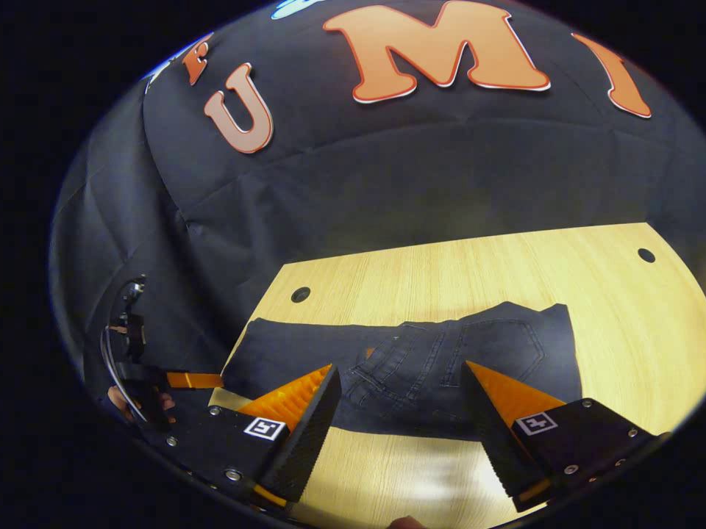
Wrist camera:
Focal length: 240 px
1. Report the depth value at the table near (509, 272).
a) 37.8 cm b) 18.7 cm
a
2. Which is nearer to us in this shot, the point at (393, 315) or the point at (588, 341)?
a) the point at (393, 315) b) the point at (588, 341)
b
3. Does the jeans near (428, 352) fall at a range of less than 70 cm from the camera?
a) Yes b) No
a
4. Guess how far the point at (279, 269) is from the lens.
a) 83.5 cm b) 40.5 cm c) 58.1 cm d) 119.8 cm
a
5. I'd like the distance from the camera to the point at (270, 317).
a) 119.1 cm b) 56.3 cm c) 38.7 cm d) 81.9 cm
b
